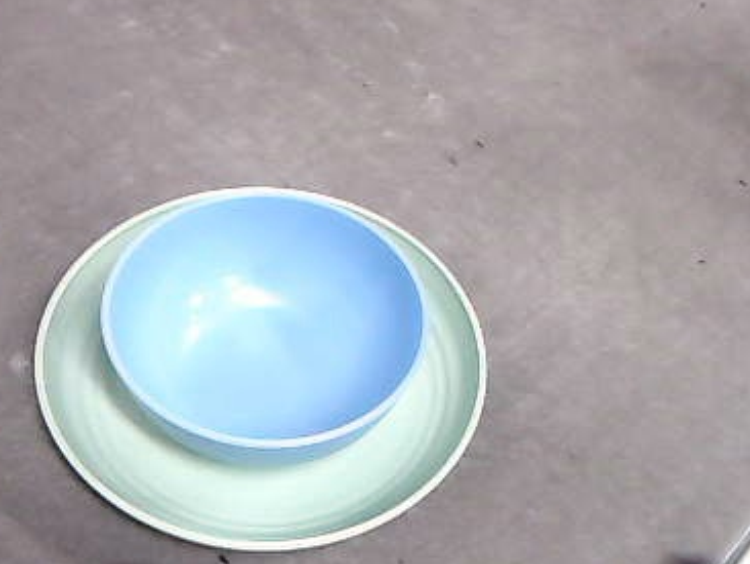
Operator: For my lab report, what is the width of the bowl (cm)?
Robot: 14 cm
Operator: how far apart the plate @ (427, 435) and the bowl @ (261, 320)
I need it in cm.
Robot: 10 cm
